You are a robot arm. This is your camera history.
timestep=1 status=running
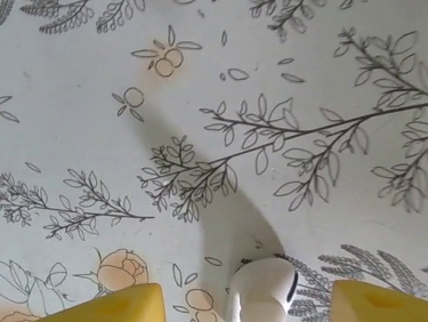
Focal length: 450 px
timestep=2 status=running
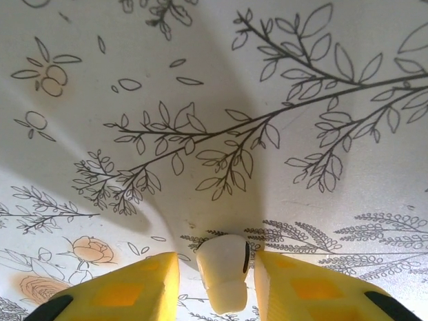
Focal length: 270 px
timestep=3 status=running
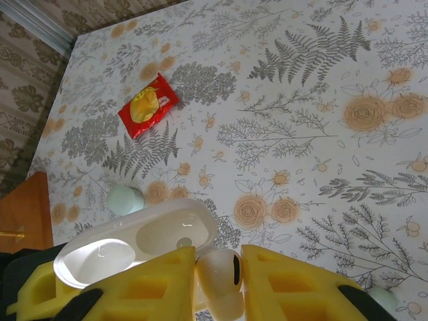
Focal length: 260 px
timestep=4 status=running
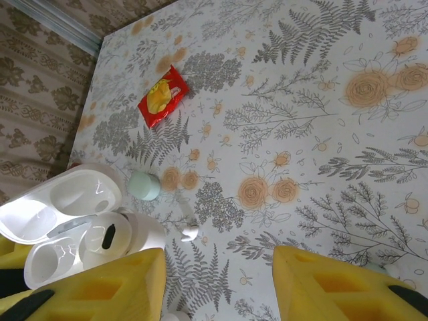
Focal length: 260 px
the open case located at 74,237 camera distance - 10.7 cm
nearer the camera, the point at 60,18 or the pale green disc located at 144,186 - The pale green disc located at 144,186
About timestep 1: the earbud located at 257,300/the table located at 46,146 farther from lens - The table
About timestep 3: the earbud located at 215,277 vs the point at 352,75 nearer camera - The earbud located at 215,277
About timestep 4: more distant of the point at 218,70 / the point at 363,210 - The point at 218,70
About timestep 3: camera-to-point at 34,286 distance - 10.5 cm
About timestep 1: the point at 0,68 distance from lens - 13.6 cm
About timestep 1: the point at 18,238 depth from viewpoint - 15.5 cm
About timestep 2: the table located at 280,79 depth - 5.6 cm
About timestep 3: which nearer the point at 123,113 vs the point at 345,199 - The point at 345,199
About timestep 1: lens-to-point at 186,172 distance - 12.7 cm
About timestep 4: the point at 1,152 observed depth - 58.8 cm
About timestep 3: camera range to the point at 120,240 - 9.1 cm
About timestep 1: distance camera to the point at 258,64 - 11.1 cm
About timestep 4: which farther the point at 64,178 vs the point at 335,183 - The point at 335,183
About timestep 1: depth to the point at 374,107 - 10.5 cm
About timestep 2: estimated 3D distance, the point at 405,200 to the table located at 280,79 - 4.7 cm
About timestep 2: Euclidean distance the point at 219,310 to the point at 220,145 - 5.5 cm
